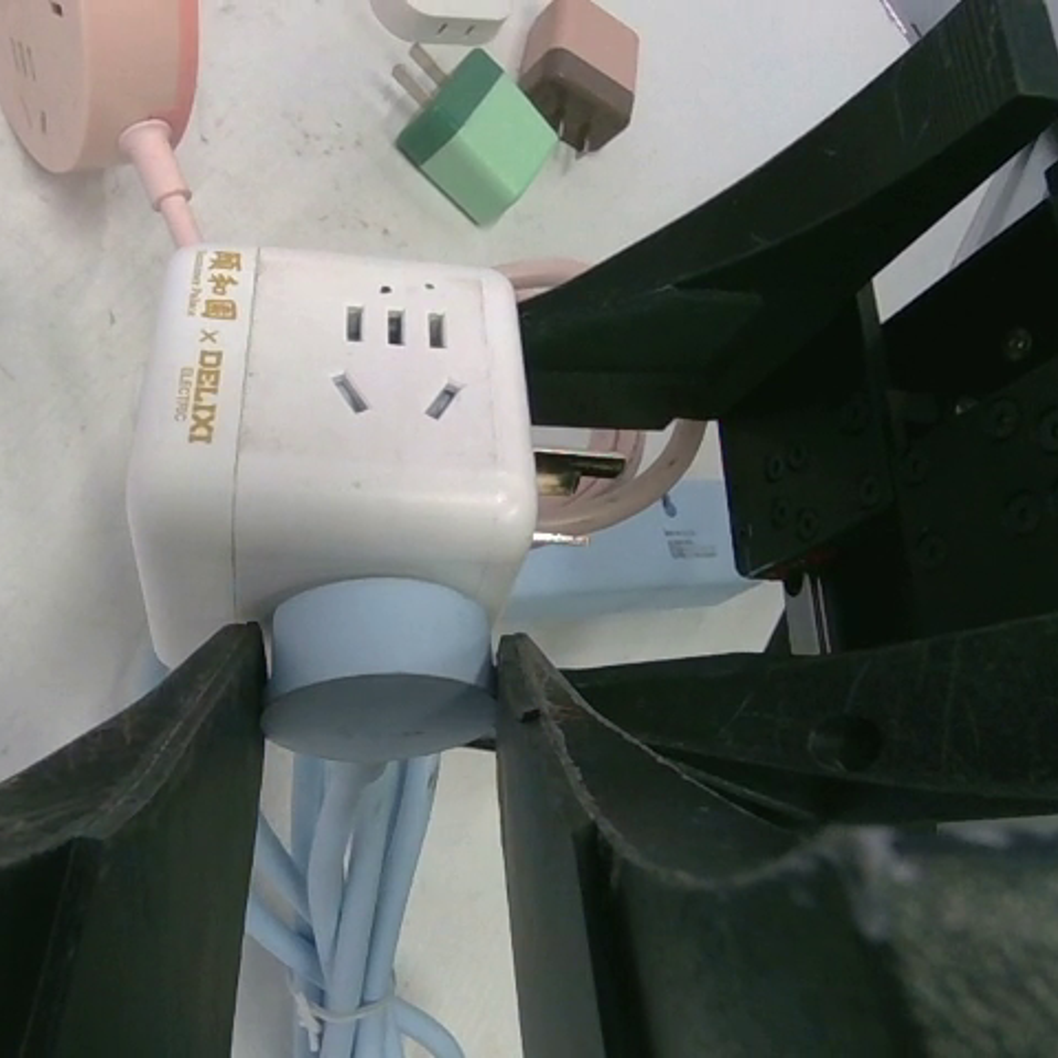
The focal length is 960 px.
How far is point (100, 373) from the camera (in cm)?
27.7
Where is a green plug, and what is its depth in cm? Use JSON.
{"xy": [479, 137], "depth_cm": 32.9}
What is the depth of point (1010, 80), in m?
0.128
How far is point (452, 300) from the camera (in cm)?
15.1
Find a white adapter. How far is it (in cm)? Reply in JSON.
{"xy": [331, 472], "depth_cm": 13.1}
